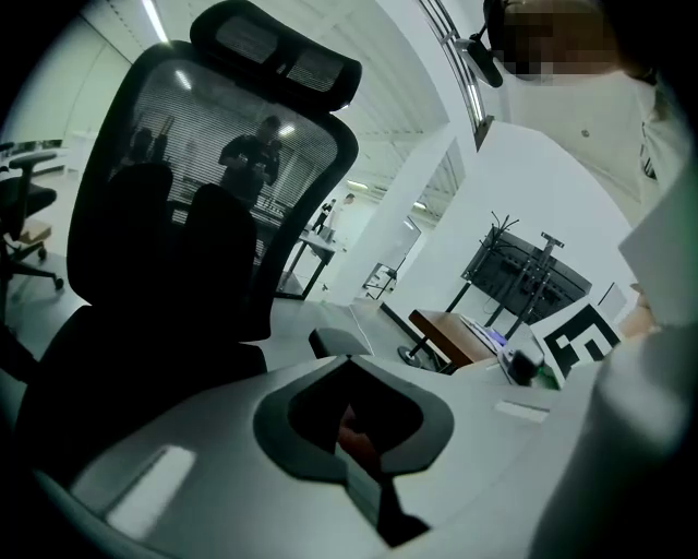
As seen in the photo, which lies farther from the camera: the spot at (x=259, y=149) or the spot at (x=473, y=311)?
The spot at (x=473, y=311) is the more distant one.

As seen in the photo, which lies farther from the camera: the spot at (x=394, y=344) or the spot at (x=490, y=332)?
The spot at (x=394, y=344) is the more distant one.

As seen in the photo, which lies farther from the camera: the spot at (x=479, y=156) or the spot at (x=438, y=340)?
The spot at (x=479, y=156) is the more distant one.

